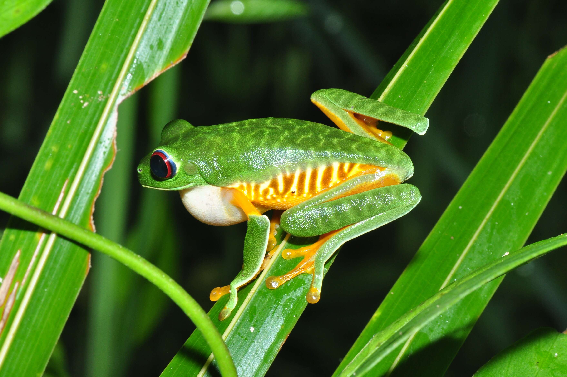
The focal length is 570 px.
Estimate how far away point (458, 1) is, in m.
0.10
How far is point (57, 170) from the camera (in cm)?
8.8
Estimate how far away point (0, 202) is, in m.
0.07
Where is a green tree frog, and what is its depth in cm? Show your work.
Location: (289, 179)
Endpoints: (144, 186), (411, 168)
Apparent size = √((411 − 144)² + (186 − 168)²) = 268 px
Real size ≈ 4.7 cm
Depth = focal length × real size / apparent size = 570 × 4.7 / 268 = 10.0 cm
